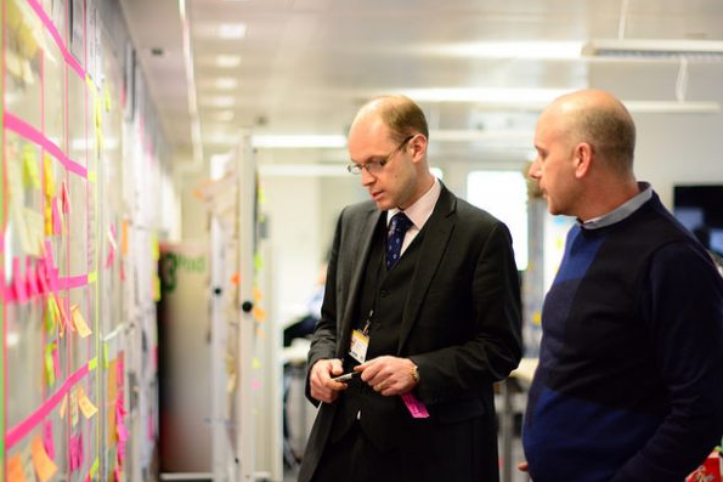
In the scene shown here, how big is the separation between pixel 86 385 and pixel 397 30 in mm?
4098

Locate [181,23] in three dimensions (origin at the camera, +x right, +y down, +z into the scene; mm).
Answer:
(-981, -1186, 5083)

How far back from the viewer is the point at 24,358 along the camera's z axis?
1.76 m

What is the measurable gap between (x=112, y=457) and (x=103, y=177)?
1042 millimetres

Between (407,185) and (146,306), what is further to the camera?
(146,306)

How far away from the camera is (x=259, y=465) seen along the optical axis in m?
5.78

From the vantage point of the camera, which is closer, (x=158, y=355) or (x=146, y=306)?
(x=146, y=306)

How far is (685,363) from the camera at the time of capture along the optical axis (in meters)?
1.60

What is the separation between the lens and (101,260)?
121 inches

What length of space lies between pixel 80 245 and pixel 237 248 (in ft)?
4.83

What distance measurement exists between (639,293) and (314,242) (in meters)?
12.1

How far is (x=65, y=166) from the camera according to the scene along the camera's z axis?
2.26m

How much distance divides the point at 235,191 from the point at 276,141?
15.1 ft

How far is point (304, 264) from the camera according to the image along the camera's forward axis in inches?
540

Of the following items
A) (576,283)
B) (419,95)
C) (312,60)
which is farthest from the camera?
(419,95)

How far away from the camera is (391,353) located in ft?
6.90

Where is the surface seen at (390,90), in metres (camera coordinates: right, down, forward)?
(0.27, -1.41, 8.74)

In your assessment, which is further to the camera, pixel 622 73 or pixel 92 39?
pixel 622 73

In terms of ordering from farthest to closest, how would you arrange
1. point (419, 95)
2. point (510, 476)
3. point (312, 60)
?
point (419, 95) → point (312, 60) → point (510, 476)

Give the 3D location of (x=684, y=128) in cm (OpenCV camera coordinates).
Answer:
(235, -82, 677)

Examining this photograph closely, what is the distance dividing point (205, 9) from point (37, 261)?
4.08 m

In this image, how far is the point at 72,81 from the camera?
243 centimetres

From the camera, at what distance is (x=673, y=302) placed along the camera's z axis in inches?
63.5
